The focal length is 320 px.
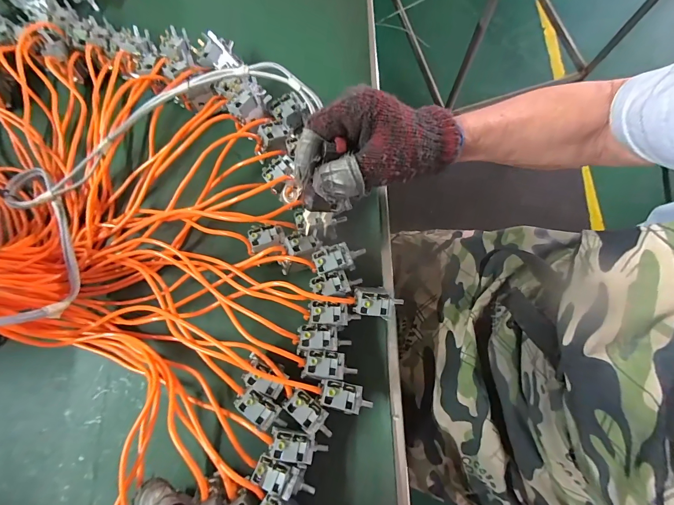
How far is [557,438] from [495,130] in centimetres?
30.7

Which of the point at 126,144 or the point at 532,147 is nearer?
the point at 532,147

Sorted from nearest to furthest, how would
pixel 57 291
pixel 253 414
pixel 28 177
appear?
pixel 253 414
pixel 57 291
pixel 28 177

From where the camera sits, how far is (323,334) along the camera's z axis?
31.9 cm

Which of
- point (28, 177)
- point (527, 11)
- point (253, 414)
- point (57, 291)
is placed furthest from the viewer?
point (527, 11)

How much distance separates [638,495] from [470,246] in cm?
29.5

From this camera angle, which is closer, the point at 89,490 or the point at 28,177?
the point at 89,490

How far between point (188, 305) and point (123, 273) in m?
0.097

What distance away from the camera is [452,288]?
43.7cm

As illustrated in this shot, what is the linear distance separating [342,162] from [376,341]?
20.2cm

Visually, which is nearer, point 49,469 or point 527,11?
point 49,469

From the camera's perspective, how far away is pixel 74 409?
1.148 feet

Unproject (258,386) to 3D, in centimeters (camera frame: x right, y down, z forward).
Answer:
(-7.4, 12.7, 30.8)

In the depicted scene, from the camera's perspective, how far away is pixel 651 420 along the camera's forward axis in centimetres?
19.9

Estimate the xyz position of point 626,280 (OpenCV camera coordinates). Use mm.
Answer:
(202, 20, 226)

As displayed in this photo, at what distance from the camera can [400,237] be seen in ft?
1.705

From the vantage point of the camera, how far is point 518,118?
305mm

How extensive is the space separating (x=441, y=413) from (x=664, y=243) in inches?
10.47

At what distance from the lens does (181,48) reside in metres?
0.395

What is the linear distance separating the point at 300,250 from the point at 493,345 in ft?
0.851

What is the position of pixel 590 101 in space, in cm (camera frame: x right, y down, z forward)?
(24.4, -14.5, 31.2)

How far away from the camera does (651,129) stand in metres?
0.260

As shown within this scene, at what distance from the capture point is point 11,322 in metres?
0.274
